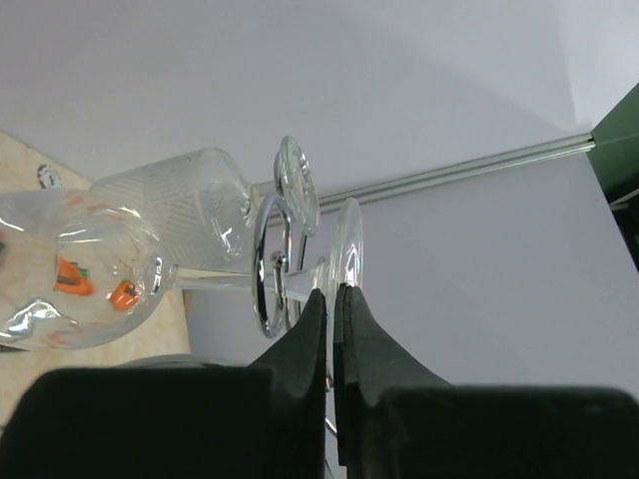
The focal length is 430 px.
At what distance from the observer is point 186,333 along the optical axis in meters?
0.874

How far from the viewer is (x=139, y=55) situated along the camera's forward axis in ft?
1.469

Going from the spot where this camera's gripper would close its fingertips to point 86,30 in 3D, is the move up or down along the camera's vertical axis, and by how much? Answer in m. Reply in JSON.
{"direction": "up", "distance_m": 0.212}

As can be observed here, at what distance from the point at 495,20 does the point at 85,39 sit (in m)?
0.453

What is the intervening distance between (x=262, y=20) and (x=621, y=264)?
884 mm

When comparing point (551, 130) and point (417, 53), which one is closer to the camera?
point (417, 53)

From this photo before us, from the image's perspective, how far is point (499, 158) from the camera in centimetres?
94.1

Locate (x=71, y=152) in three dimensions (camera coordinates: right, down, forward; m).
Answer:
(-0.329, -0.116, 0.584)

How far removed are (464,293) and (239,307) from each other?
49.2 cm

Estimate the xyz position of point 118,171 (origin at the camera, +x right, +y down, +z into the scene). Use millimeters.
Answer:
(-300, -102, 656)

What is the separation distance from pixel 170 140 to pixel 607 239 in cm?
89.8

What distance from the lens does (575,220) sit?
36.37 inches

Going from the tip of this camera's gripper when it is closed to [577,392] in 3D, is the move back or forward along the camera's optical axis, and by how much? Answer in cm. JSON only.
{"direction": "back", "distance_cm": 11.7}

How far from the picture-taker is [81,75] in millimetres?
458

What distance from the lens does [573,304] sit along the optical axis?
882 millimetres

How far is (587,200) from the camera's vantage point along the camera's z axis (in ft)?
3.053

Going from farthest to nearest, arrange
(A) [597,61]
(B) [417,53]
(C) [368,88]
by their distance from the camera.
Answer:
(A) [597,61]
(C) [368,88]
(B) [417,53]

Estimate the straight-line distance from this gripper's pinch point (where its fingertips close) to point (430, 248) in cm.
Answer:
82.9

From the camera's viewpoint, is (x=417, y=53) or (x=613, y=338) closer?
(x=417, y=53)

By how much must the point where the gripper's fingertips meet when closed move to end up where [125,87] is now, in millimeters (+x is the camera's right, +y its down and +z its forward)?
(-224, -190, 340)

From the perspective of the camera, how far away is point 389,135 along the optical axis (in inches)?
29.30

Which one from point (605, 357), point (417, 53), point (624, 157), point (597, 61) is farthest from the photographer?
point (624, 157)

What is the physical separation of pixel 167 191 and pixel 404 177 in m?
0.781

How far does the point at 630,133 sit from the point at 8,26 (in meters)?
2.207

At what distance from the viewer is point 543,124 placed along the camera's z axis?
33.03 inches

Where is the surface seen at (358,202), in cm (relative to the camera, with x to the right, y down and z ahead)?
(8.8, -8.3, 95.8)
